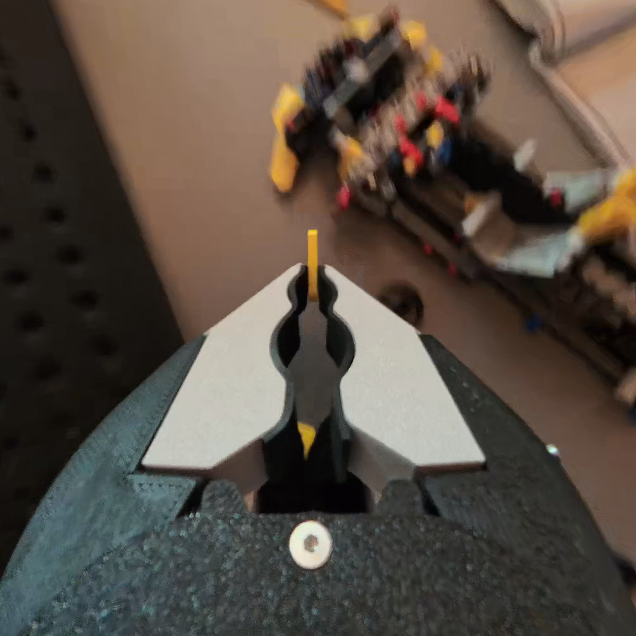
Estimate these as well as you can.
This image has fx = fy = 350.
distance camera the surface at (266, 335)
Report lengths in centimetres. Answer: 9.6 centimetres
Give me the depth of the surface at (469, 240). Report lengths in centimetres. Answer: 16.5 centimetres
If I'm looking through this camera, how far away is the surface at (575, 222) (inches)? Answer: 5.7 inches
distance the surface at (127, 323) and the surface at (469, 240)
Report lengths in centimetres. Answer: 16.1 centimetres
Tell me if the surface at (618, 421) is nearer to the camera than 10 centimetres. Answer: no
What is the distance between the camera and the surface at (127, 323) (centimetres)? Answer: 15.2 centimetres
